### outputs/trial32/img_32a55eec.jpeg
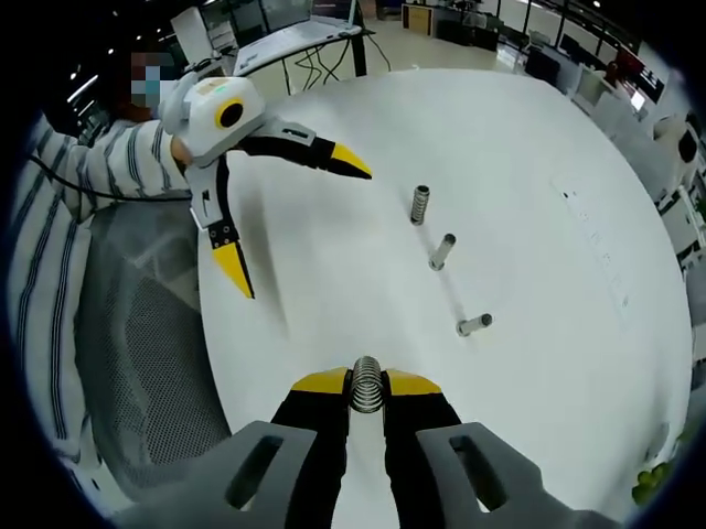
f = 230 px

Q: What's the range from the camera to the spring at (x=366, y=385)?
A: ~10.3 centimetres.
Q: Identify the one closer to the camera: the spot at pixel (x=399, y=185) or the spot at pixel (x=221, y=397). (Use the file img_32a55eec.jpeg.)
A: The spot at pixel (x=221, y=397).
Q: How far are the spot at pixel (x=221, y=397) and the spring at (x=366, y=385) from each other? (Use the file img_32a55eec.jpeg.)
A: ~22.1 centimetres.
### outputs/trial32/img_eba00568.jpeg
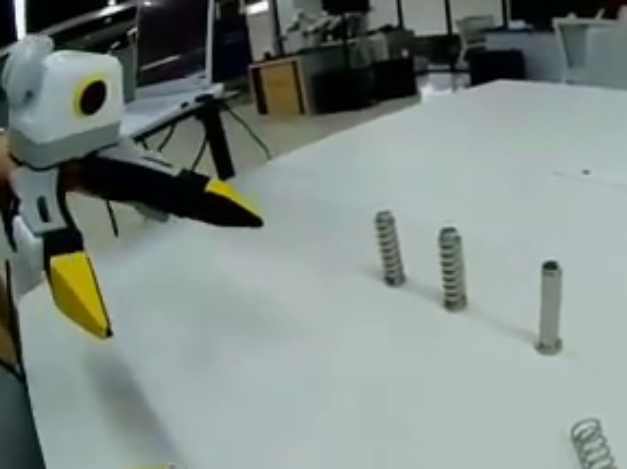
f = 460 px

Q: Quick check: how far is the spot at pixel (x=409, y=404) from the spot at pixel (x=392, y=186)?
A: ~34.7 centimetres.
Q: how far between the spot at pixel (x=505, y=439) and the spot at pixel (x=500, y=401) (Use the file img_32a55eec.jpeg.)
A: ~5.1 centimetres.
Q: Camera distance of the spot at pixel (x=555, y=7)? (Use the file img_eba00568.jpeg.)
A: ~443.7 centimetres.
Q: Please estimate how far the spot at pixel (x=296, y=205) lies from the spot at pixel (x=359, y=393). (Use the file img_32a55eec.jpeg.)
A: ~25.6 centimetres.
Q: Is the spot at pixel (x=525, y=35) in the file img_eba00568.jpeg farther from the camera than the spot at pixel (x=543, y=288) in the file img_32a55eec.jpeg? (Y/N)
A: Y.
